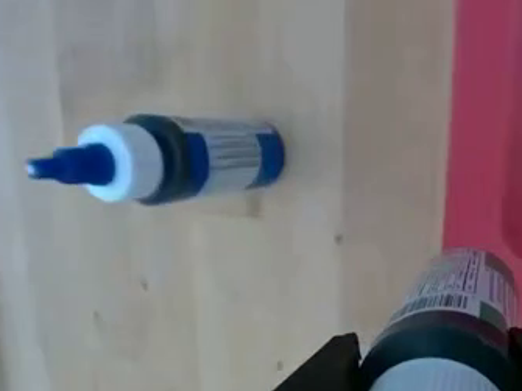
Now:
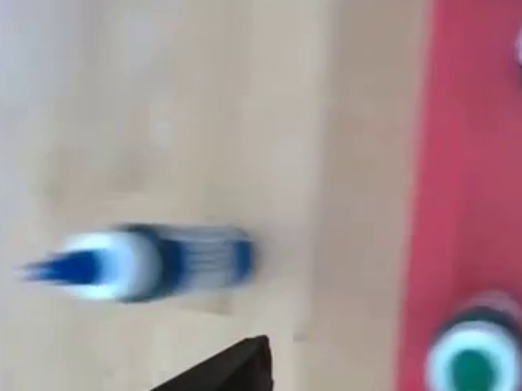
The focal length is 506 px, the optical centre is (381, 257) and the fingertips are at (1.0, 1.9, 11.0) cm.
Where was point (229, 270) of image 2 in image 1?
[257, 168]
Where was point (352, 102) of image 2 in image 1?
out of view
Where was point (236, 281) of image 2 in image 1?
[265, 181]
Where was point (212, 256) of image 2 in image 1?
[232, 151]
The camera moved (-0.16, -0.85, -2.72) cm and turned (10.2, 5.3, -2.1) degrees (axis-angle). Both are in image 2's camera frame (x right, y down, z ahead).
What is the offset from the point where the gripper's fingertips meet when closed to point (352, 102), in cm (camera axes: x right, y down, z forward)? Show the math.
Match in image 1: out of view, so can't triangulate
Estimated depth ~ 26.1 cm
Right of the camera = (x - centre x) * depth / focal length = (352 - 381) * 26.1 / 506 = -1.5 cm
Down from the camera = (y - centre y) * depth / focal length = (102 - 257) * 26.1 / 506 = -8.0 cm
Offset = (right, down, depth) - fingertips = (-1.5, -8.0, 26.1) - (1.0, 1.9, 11.0) = (-2.5, -9.9, 15.1) cm
Is that point where the fingertips would close? no
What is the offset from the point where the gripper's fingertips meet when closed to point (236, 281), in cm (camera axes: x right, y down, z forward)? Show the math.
Match in image 1: (265, 181)
Lens distortion: small
Corrected for the turn = (265, 181) rotated by (-10.2, -5.3, 2.1) degrees = (217, 266)
Disparity in x = 217 - 236 = -19 px
Pixels from centre = 217 - 381 = -164 px
Depth = (focal length * move right - pixels from centre * move ahead) / disparity = (506 * (-0.16) - (-164) * (-2.72)) / (-19) = (-80.96 - 446.08) / (-19) = -527.04 / (-19) = 27.7 cm
Right of the camera = (x - centre x) * depth / focal length = (236 - 381) * 27.7 / 506 = -7.9 cm
Down from the camera = (y - centre y) * depth / focal length = (281 - 257) * 27.7 / 506 = 1.3 cm
Offset = (right, down, depth) - fingertips = (-7.9, 1.3, 27.7) - (1.0, 1.9, 11.0) = (-8.9, -0.6, 16.7) cm
Is that point where the fingertips would close? no
